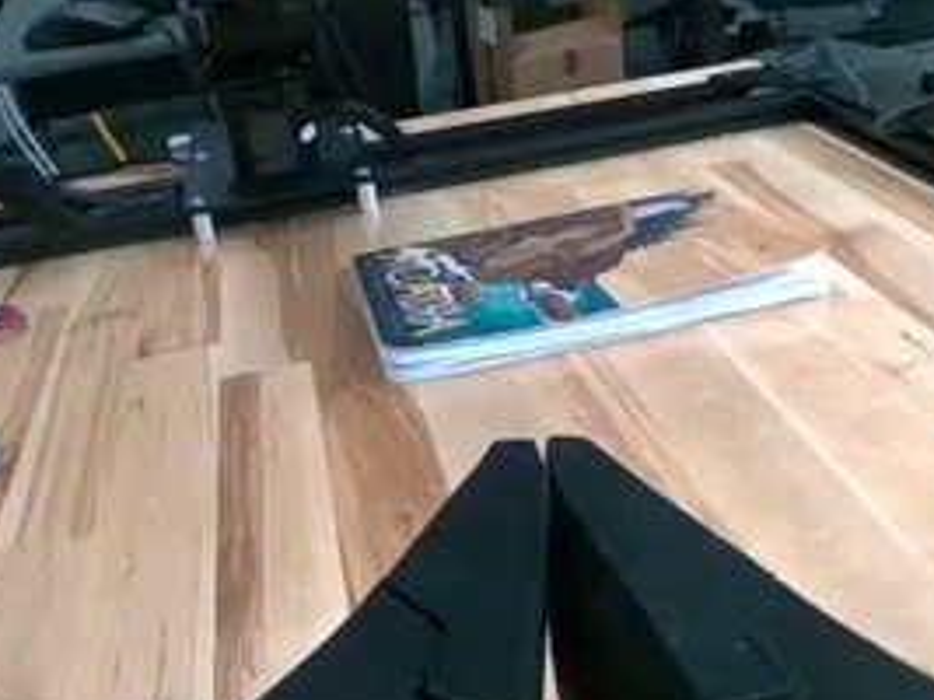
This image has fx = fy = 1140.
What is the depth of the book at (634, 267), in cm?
60.1
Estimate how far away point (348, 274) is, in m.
0.627
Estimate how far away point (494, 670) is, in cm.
6.3
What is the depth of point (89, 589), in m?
0.398
